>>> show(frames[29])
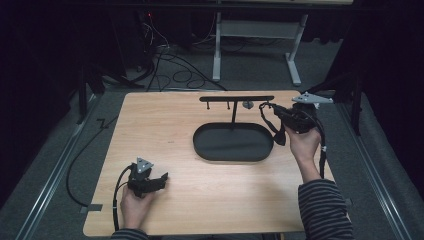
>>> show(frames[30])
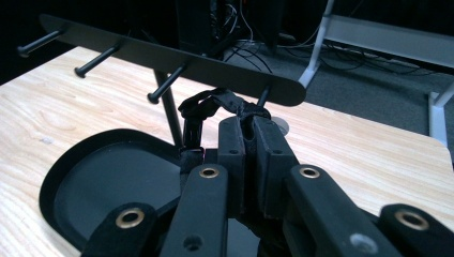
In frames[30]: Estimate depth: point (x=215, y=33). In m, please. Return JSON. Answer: {"value_m": 1.65}
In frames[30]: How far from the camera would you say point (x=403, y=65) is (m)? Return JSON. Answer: {"value_m": 1.66}
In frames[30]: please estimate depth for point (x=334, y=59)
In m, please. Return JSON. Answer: {"value_m": 1.74}
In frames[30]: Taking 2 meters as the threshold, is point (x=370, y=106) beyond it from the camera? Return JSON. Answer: {"value": false}
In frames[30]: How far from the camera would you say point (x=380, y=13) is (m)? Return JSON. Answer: {"value_m": 1.44}
